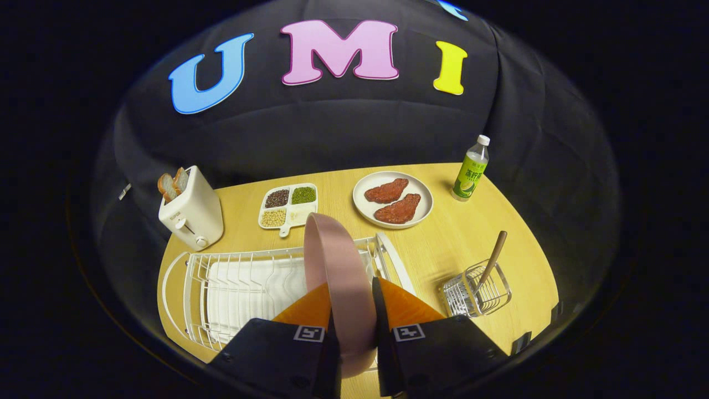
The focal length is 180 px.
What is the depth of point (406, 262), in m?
0.332
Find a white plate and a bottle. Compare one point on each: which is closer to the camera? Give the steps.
White plate: at (373, 180), depth ≈ 48.3 cm
Bottle: at (476, 159), depth ≈ 34.7 cm
Compare the depths: 34.7 < 48.3
Closer: bottle
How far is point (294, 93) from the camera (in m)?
0.379
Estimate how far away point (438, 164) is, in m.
0.568
